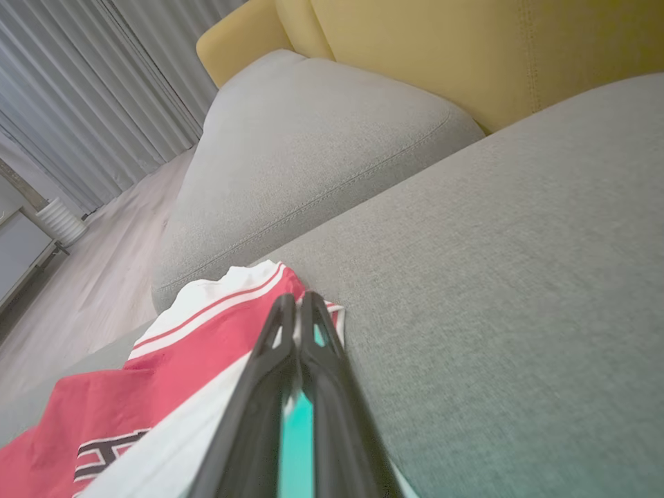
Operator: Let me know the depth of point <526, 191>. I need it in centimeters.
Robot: 23.4
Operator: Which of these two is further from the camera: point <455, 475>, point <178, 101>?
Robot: point <178, 101>
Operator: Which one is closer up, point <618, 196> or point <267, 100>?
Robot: point <618, 196>
